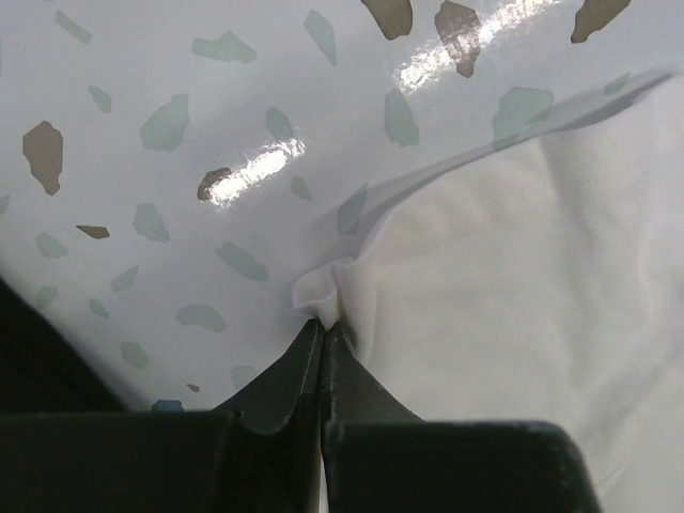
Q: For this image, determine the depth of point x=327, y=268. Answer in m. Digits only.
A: 0.143
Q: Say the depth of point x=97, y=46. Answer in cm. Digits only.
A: 12.0
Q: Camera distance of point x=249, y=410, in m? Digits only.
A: 0.072
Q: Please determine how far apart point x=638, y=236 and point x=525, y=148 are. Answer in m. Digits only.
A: 0.050
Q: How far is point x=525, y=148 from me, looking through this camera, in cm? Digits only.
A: 12.8
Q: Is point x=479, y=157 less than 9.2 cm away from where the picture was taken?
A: no
